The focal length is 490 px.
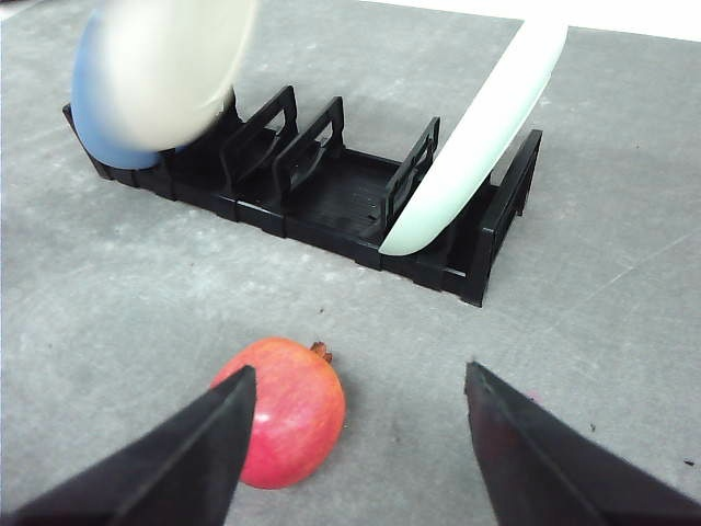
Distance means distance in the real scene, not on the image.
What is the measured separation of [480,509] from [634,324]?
0.168 metres

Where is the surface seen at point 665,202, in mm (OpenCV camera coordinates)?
(255, -50, 417)

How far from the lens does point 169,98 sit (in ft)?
1.298

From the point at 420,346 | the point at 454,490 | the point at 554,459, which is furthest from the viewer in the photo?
the point at 420,346

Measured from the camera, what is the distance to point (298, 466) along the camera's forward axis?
0.256 metres

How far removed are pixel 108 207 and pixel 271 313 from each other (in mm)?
213

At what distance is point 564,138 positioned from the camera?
482mm

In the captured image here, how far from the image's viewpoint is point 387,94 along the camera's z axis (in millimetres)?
558

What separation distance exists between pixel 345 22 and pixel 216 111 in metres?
0.322

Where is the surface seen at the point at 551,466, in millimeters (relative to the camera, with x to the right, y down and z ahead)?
(31, 33, 80)

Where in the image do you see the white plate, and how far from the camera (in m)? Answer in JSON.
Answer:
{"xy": [170, 66], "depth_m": 0.382}

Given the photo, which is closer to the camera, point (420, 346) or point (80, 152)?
point (420, 346)

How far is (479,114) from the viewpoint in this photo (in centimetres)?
24.3

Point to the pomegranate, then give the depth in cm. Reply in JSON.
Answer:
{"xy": [290, 411], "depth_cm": 25.2}

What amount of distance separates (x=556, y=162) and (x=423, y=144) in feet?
0.522

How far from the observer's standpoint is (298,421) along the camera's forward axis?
0.827ft

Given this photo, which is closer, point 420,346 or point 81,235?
point 420,346

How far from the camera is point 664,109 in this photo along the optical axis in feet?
1.640

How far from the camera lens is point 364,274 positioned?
1.283 ft
